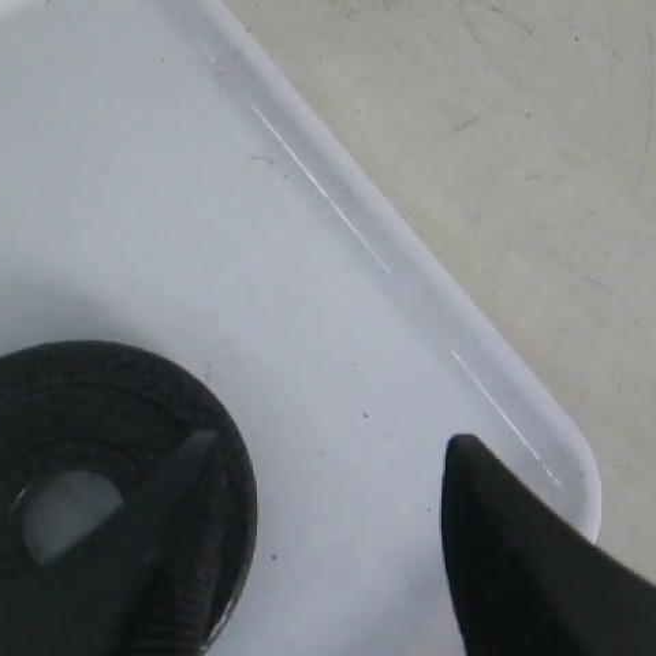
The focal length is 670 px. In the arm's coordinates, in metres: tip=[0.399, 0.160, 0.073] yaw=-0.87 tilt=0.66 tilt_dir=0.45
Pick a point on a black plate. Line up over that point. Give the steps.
Black plate: pixel (62, 494)
Going straight down, the gripper lands at: (285, 483)
Gap right in the image ≈ -0.060 m
Gap up in the image ≈ -0.003 m
Image right, in the arm's axes = (cos(yaw), sin(yaw)) = (cos(-0.87), sin(-0.87)) = (0.645, -0.764)
Image up, in the arm's axes = (-sin(yaw), cos(yaw)) = (0.764, 0.645)
Move = gap right × image right + gap up × image up = -0.060 × (0.645, -0.764) + (-0.003) × (0.764, 0.645) = (-0.041, 0.044) m
Target = tip + move = (0.399, 0.160) + (-0.041, 0.044) = (0.358, 0.204) m
Distance to move = √((-0.041)² + 0.044²) = 0.060 m
Lined up before the move (within 0.02 m)? 0.060 ≥ 0.02, so no
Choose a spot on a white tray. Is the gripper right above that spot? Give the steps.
White tray: pixel (118, 179)
Going straight down, the gripper lands at: (285, 483)
Gap right in the image ≈ -0.057 m
Gap up in the image ≈ 0.091 m
Image right, in the arm's axes = (cos(yaw), sin(yaw)) = (cos(-0.87), sin(-0.87)) = (0.645, -0.764)
Image up, in the arm's axes = (-sin(yaw), cos(yaw)) = (0.764, 0.645)
Move = gap right × image right + gap up × image up = -0.057 × (0.645, -0.764) + 0.091 × (0.764, 0.645) = (0.033, 0.102) m
Target = tip + move = (0.399, 0.160) + (0.033, 0.102) = (0.432, 0.262) m
Distance to move = √(0.033² + 0.102²) = 0.107 m
Lined up (within 0.02 m)? 0.107 ≥ 0.02, so no
